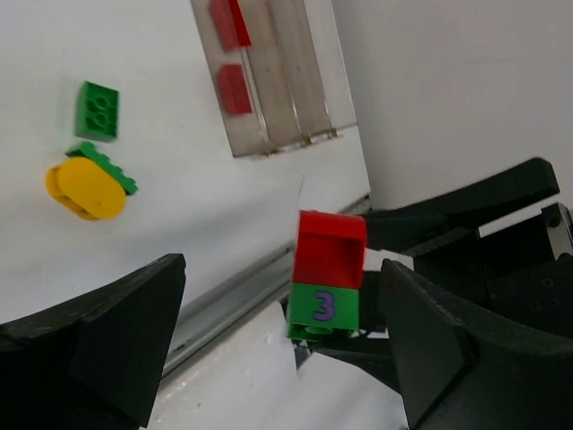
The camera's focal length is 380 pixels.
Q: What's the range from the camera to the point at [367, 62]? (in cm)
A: 77 cm
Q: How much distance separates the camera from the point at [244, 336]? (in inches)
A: 20 in
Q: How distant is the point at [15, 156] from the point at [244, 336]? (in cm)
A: 32 cm
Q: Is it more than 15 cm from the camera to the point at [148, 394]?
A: nope
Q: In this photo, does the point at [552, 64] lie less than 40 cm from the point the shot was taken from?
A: nope
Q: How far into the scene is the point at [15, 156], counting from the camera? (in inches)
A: 13 in
